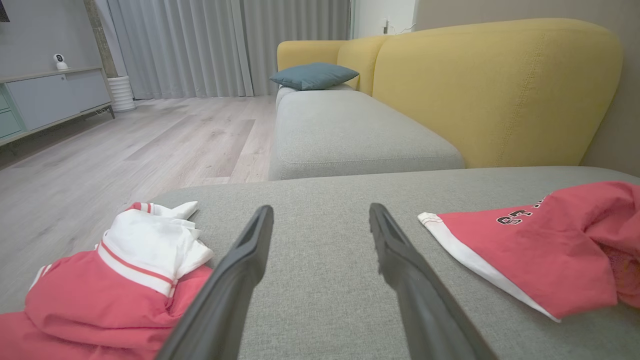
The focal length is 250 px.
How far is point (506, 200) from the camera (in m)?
0.380
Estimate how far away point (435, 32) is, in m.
0.975
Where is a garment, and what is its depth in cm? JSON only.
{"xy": [552, 249], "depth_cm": 22.3}
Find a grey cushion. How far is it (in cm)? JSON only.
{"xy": [345, 135], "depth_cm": 73.8}
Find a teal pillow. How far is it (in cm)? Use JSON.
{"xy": [318, 75], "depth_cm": 164.0}
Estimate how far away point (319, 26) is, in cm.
327.9
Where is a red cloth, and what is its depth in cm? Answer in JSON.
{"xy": [94, 316], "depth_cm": 19.7}
